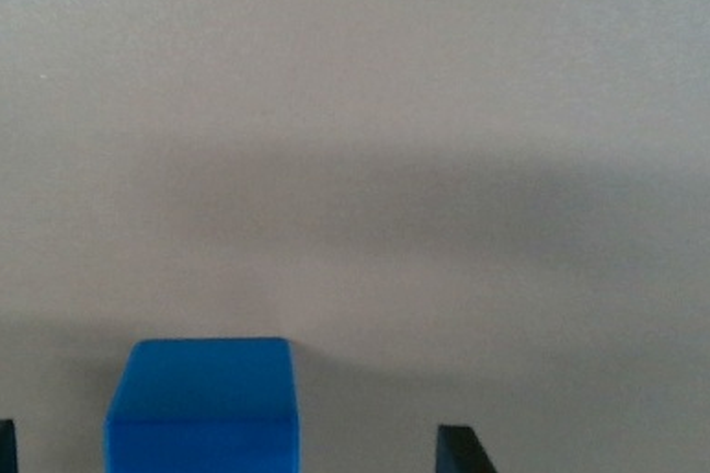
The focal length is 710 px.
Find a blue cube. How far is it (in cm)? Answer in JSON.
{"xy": [205, 461], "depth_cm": 17.7}
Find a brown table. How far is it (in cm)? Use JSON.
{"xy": [276, 17], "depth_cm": 20.7}
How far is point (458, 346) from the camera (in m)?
0.228
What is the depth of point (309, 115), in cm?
21.2
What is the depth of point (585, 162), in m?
0.219
